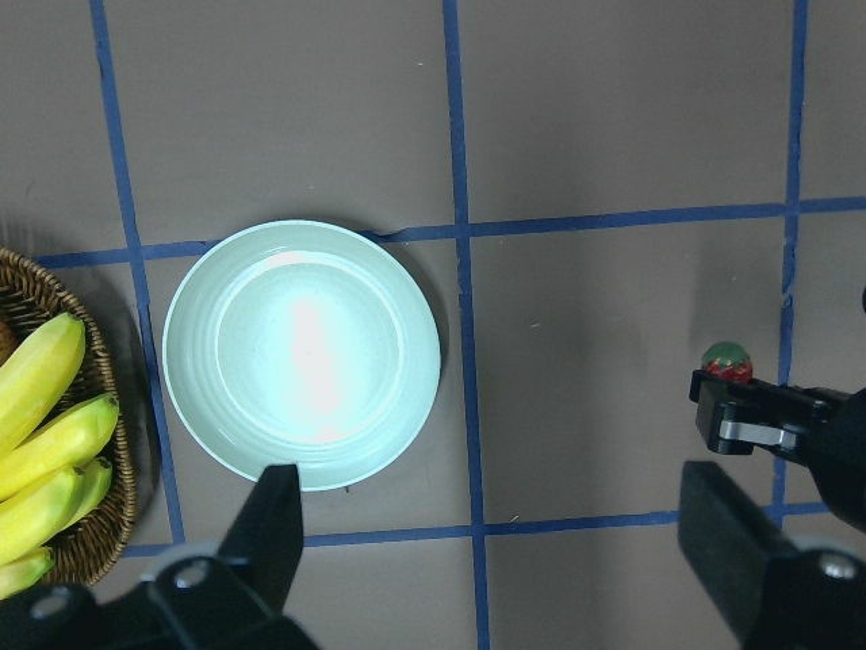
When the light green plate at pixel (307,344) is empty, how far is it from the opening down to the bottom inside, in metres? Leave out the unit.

0.018

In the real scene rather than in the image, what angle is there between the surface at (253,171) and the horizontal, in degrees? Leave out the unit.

0

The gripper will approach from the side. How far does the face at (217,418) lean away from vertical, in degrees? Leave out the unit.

63

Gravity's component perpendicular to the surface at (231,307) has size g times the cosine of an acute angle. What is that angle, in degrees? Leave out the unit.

12

